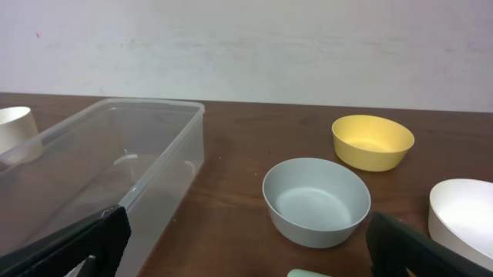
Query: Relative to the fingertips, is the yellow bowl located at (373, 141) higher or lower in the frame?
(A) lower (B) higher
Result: B
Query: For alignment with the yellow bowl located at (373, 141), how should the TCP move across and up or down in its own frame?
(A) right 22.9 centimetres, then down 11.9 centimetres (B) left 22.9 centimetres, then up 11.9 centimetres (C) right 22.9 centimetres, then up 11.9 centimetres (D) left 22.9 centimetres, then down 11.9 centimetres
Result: A
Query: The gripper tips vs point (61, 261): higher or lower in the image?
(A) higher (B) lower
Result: A
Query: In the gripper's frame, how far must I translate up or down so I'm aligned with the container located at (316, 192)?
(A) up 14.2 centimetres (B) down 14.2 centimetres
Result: B
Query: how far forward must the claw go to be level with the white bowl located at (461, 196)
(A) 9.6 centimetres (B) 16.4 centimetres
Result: B
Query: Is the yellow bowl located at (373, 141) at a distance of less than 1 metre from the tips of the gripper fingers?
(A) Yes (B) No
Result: A
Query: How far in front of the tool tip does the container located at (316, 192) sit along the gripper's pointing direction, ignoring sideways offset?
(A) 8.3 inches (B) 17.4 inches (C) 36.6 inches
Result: A
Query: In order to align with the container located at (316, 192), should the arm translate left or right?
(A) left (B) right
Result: B
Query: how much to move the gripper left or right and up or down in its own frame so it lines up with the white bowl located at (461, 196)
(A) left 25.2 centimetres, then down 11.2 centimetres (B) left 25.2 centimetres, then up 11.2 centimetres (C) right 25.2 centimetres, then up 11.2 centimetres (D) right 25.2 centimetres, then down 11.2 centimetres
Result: D
